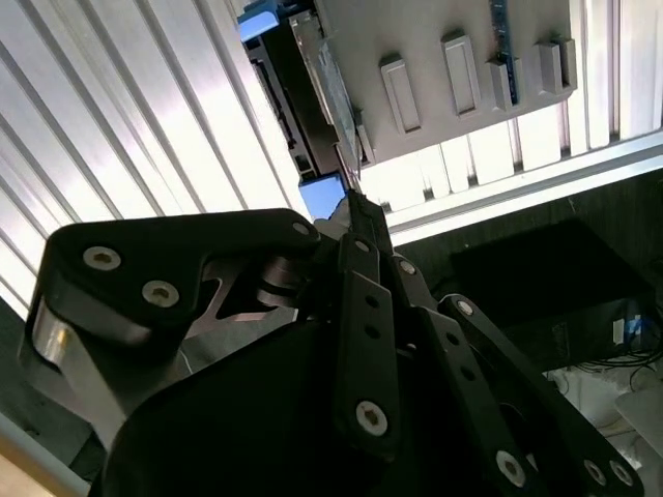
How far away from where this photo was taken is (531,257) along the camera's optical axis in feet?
3.858

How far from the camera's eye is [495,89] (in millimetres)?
303

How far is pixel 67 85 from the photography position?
0.320 metres

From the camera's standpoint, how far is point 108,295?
68mm

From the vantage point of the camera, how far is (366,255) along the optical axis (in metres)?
0.116

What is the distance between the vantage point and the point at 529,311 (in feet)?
3.376

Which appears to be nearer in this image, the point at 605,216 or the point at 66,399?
the point at 66,399

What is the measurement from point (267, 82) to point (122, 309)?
132 mm

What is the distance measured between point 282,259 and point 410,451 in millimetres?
55

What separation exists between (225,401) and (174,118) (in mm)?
318

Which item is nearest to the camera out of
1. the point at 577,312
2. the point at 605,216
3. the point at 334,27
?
the point at 334,27

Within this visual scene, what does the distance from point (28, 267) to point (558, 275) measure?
112.6 cm

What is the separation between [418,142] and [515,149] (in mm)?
85

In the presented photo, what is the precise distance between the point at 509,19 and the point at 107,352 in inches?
11.84

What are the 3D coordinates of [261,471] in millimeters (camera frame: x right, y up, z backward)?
(-10, -32, -57)

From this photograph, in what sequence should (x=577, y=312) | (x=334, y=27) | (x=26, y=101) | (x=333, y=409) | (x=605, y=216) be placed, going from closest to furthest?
(x=333, y=409) → (x=334, y=27) → (x=26, y=101) → (x=577, y=312) → (x=605, y=216)

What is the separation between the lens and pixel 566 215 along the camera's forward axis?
4.014 feet

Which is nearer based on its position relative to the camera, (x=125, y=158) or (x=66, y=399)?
(x=66, y=399)

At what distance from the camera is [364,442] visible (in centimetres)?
6.0

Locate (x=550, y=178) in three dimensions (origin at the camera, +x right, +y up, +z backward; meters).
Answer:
(0.193, 0.059, -0.357)

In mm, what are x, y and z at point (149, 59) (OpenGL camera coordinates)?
(-138, 142, -310)

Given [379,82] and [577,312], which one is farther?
[577,312]

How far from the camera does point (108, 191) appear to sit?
14.41 inches
